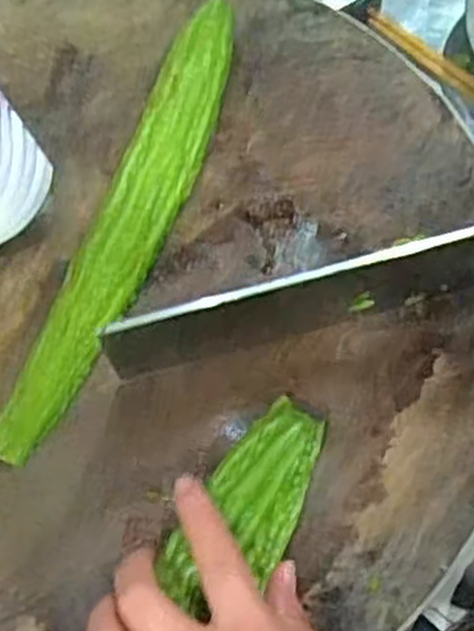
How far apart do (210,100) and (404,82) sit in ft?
0.36

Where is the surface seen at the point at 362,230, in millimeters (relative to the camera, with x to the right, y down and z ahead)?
(66, -44, 441)

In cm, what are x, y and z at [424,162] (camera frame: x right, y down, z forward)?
(10.0, -8.2, 45.4)

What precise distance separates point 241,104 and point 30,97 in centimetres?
11.5

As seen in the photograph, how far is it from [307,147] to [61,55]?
14.7 cm

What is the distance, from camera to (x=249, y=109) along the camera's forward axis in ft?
1.53

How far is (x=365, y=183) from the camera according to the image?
17.74 inches

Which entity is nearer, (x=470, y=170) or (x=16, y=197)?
(x=16, y=197)

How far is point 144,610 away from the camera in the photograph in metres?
0.32

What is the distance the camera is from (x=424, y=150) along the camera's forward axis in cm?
45.7

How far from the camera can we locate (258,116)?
46.4cm

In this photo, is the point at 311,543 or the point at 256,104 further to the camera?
the point at 256,104

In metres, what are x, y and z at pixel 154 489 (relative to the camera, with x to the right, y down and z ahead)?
(-0.039, 0.083, 0.387)

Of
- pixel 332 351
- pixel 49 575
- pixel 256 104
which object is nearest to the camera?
pixel 49 575

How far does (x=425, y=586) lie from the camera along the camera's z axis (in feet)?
1.23

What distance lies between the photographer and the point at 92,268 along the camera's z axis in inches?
16.05

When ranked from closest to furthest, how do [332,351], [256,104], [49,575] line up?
[49,575] < [332,351] < [256,104]

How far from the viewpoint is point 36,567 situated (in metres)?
0.38

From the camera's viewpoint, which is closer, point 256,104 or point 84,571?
point 84,571

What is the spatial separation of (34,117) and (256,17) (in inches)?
5.44

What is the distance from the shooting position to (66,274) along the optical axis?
1.374 feet

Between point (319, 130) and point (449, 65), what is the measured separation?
0.566 feet

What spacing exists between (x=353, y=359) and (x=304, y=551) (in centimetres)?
9.9
